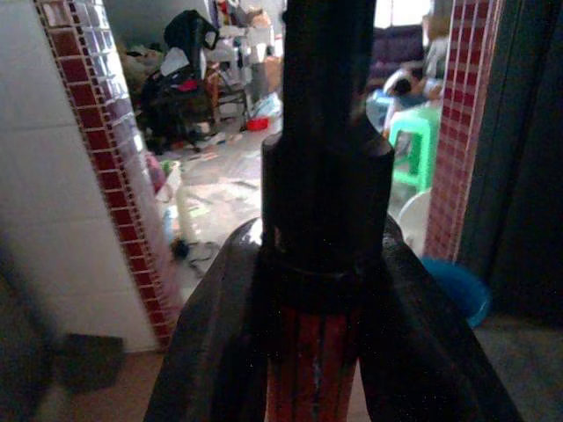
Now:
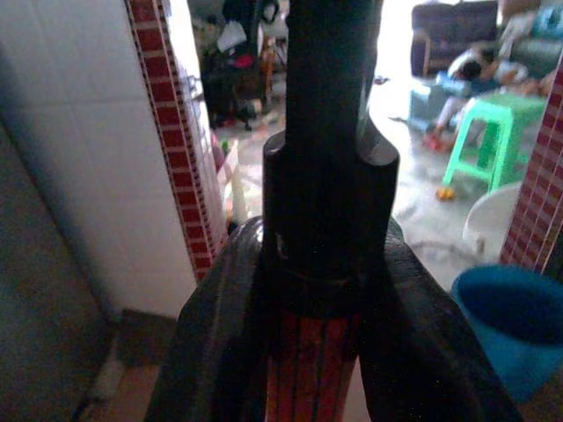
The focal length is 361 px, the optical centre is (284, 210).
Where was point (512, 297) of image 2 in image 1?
hidden
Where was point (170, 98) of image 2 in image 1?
[97, 123]
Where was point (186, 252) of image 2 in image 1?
[126, 271]
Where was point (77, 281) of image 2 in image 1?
[13, 308]
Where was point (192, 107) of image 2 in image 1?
[121, 131]
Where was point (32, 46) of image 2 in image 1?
out of view
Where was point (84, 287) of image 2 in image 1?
[21, 313]
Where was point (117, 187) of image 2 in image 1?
[51, 211]
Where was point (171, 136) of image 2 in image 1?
[101, 159]
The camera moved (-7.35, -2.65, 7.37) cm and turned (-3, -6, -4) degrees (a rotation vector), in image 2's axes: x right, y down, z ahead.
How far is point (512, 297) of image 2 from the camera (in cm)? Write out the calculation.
Match in image 1: hidden, so can't triangulate
Estimated depth ≈ 90.4 cm
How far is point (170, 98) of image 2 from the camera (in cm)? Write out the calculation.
Match in image 1: (97, 123)
Lens distortion: small
With the camera's turn undone = (97, 123) rotated by (3, 6, 4) degrees = (147, 96)
Disparity in x = 147 − 170 = -23 px
Pixels from centre = 147 − 284 = -137 px
Depth = (focal length × move right − pixels from centre × move ahead) / disparity = (361 × (-7.35) − (-137) × 7.37) / (-23) = (-2653.35 − (-1009.69)) / (-23) = -1643.66 / (-23) = 71.5 cm
